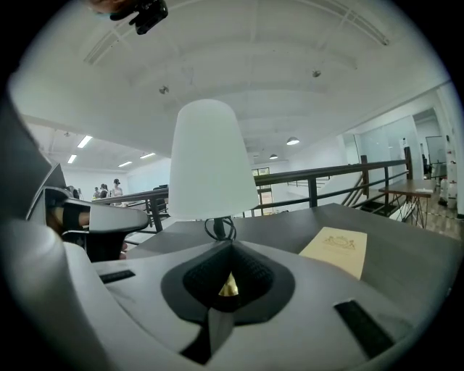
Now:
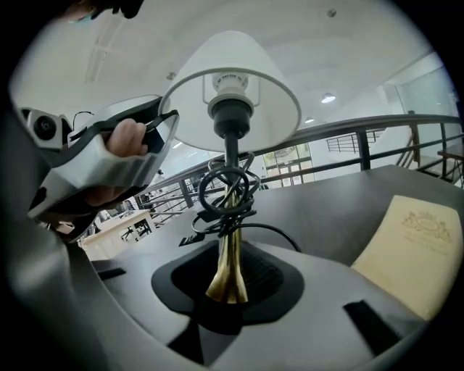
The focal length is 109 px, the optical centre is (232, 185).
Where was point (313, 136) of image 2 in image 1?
[273, 180]
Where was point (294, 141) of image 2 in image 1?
[259, 182]
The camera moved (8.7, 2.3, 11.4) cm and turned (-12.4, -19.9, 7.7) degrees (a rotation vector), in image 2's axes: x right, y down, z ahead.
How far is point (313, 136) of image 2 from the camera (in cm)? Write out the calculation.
In image 1: (273, 180)
Lens distortion: too large to triangulate
Depth by eye ≈ 48.6 cm
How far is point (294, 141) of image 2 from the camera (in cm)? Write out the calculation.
In image 1: (259, 182)
Lens distortion: too large to triangulate
Depth by eye ≈ 54.0 cm
